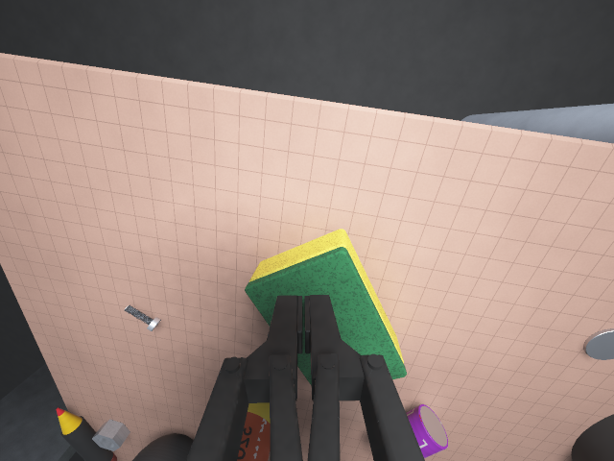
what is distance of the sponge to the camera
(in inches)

approx. 4.5 inches

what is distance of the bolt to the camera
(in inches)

approx. 6.8 inches

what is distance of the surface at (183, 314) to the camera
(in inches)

approx. 6.9 inches

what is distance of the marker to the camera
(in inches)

approx. 9.6 inches

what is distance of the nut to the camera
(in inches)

approx. 9.4 inches

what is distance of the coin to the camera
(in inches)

approx. 5.5 inches

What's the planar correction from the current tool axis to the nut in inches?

left 7.5 inches, down 8.2 inches

